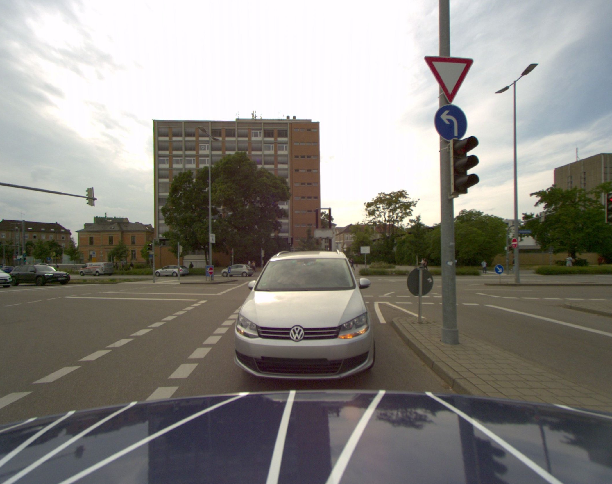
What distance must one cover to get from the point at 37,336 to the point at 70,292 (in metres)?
11.5

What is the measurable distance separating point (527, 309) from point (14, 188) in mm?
21809

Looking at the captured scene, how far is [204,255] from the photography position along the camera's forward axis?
55466mm

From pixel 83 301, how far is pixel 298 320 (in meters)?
12.5

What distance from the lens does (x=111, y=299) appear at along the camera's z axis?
11.2 meters

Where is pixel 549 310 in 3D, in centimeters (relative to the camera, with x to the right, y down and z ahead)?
(740, 211, 837)

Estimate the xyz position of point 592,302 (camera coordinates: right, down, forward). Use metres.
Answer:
(10.14, 2.20, 9.83)

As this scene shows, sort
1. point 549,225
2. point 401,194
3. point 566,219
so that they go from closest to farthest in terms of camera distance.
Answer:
point 566,219
point 549,225
point 401,194

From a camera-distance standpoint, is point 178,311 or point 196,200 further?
point 196,200

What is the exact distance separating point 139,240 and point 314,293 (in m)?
88.1

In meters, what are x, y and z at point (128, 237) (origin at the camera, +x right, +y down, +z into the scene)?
(-53.59, -1.17, 76.92)

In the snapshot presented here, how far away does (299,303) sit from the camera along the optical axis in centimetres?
361

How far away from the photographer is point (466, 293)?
487 inches

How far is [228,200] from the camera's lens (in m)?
42.0

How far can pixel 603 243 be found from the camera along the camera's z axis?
117ft

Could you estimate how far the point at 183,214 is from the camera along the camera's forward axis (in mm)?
39757

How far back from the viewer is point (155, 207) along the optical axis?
2623 inches

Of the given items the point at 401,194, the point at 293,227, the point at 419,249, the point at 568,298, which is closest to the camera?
the point at 568,298

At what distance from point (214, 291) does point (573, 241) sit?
149 feet

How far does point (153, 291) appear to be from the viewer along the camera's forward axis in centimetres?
1491

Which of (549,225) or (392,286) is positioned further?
(549,225)

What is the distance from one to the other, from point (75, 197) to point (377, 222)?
5378cm

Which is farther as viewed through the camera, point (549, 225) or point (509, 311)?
point (549, 225)
